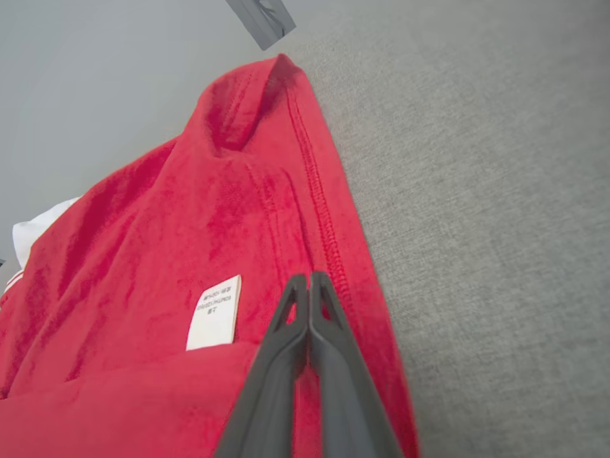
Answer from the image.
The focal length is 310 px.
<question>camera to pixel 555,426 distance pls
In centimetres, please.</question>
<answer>7.4cm</answer>
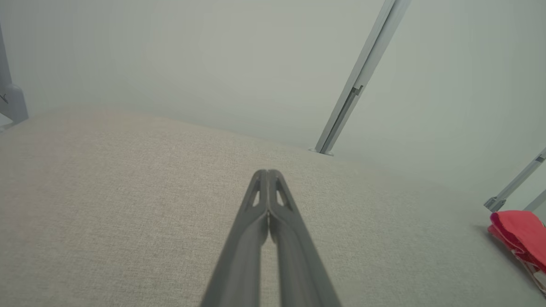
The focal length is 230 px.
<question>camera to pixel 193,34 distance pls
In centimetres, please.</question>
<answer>64.1cm</answer>
